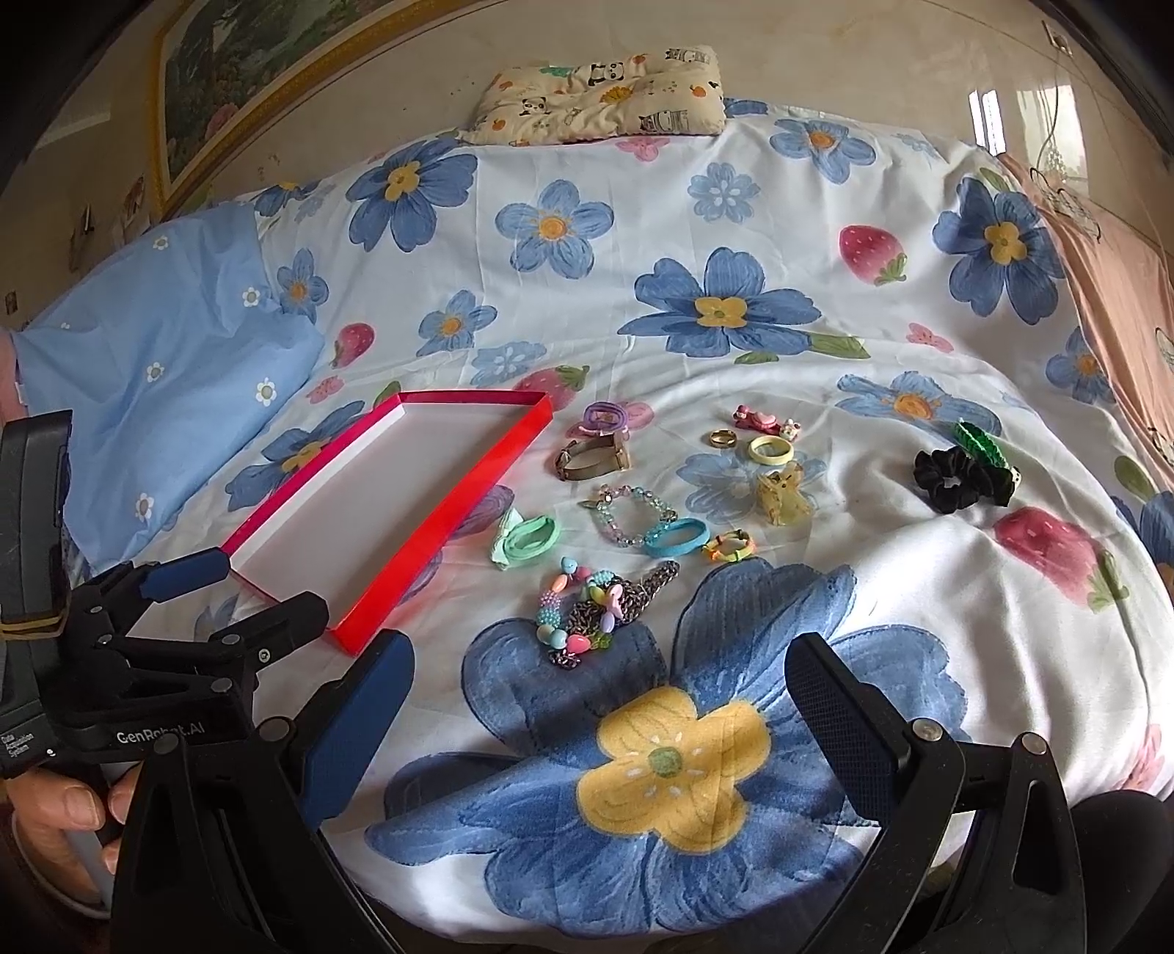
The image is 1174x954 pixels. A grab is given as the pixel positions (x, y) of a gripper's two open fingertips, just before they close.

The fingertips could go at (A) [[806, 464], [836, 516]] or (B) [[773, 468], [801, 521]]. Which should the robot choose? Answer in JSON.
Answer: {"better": "B", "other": "misses"}

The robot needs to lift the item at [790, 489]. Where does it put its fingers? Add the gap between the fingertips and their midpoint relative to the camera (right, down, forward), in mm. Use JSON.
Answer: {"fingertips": [[751, 495], [807, 490]], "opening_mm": 40, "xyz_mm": [122, -7, 282]}

